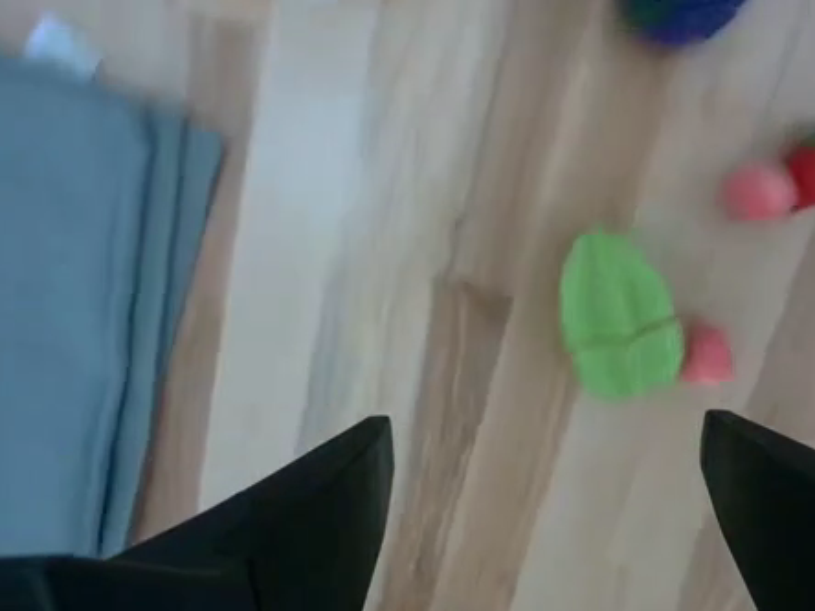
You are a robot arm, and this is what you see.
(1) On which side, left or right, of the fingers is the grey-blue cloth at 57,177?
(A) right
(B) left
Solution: B
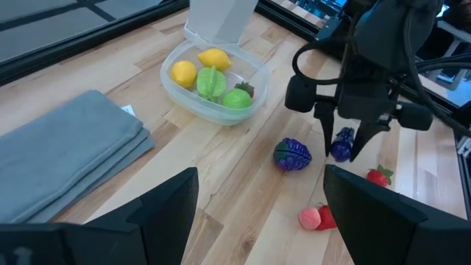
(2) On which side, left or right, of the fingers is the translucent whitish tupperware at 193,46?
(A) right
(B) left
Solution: B
